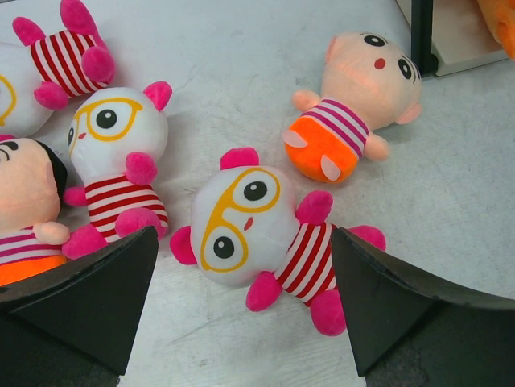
The peach-headed striped doll at (371, 81) lies at roughly 312 millimetres from the camera.
The side offset from the fingertips to the peach-headed striped doll at (371, 81) works out to 116 millimetres right.
